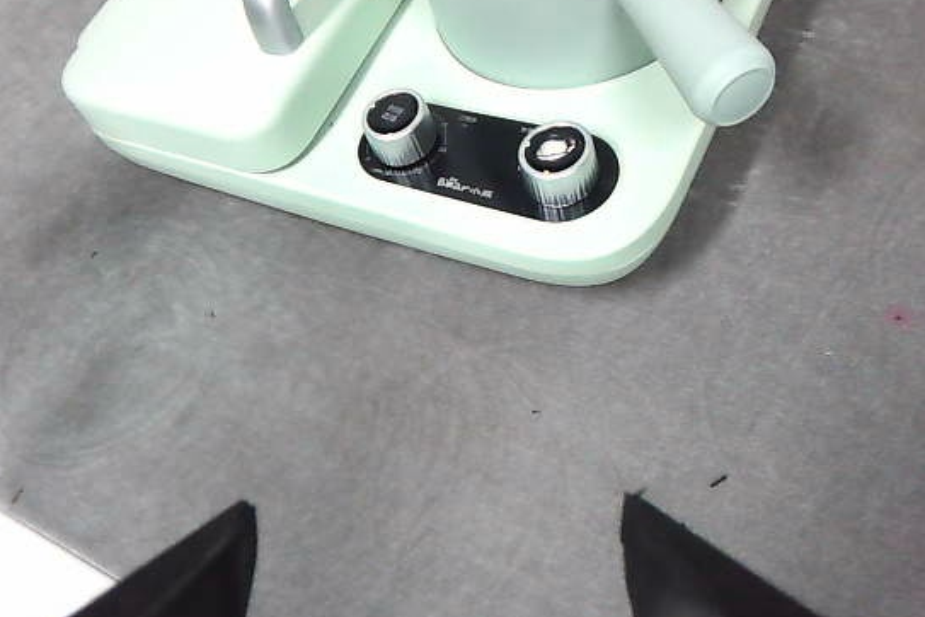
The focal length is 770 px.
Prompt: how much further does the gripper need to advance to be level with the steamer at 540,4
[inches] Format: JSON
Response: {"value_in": 10.1}

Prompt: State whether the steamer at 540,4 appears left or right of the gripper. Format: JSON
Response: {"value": "right"}

